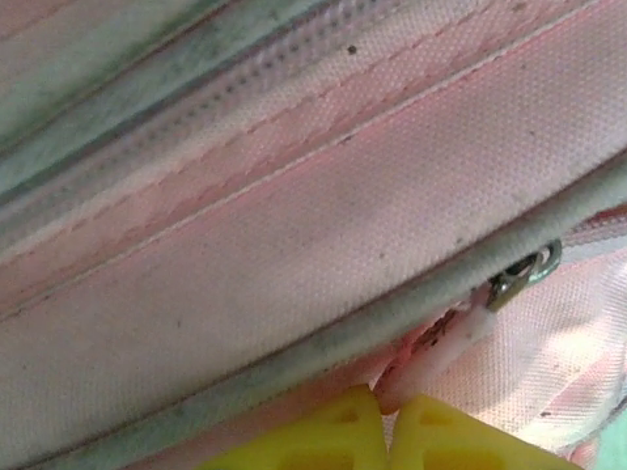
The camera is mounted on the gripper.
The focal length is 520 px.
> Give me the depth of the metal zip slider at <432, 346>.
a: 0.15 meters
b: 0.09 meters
b
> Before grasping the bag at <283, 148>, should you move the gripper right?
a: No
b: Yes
a
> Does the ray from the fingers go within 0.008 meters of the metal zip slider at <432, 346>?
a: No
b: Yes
a
